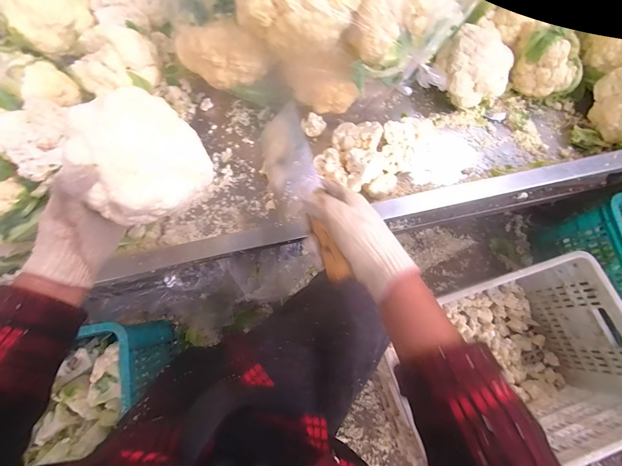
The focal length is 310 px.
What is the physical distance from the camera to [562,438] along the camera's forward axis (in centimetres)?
63.6

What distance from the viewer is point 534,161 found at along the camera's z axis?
608 mm

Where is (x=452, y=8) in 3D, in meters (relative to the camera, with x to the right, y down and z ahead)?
(0.206, -0.325, 0.446)

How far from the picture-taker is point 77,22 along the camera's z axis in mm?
603

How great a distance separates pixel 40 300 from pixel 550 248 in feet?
3.641

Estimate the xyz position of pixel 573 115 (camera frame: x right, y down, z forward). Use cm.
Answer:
(54.4, -24.4, 64.0)

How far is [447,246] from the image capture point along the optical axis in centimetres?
92.1

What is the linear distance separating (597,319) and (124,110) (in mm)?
994

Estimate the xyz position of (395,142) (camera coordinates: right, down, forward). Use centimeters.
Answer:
(15.3, -16.5, 56.0)

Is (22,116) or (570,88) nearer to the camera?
(22,116)

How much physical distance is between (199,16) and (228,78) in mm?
100

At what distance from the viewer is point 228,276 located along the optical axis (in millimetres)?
672

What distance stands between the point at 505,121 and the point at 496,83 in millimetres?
87

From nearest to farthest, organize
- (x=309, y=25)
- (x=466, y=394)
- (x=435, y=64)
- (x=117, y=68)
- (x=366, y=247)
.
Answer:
(x=466, y=394) < (x=366, y=247) < (x=309, y=25) < (x=117, y=68) < (x=435, y=64)

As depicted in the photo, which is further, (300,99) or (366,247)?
(300,99)

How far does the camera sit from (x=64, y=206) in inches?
12.91

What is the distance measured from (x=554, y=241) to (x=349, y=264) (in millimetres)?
841

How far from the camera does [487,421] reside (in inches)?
9.44

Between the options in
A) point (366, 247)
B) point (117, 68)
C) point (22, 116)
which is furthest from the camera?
point (117, 68)

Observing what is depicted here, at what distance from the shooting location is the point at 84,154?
0.342 m

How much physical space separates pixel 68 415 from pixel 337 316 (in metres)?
0.600

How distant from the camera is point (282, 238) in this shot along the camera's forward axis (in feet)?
1.583

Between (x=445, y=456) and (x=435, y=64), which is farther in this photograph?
(x=435, y=64)
